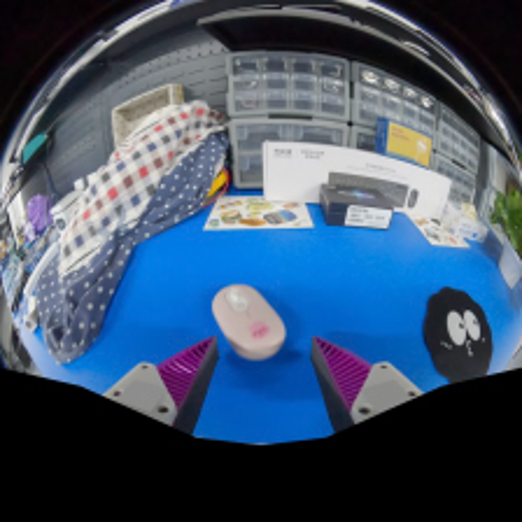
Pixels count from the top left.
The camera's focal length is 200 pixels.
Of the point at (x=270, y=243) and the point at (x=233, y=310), the point at (x=233, y=310) is higher.
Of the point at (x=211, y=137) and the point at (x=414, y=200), the point at (x=414, y=200) is lower.
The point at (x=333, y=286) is 0 millimetres above the table.
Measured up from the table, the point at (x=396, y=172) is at 110 millimetres.
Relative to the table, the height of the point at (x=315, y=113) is 216 millimetres.
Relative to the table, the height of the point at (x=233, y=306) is 28 millimetres.
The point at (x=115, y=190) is 125 millimetres above the table.
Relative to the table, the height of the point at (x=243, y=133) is 159 millimetres.
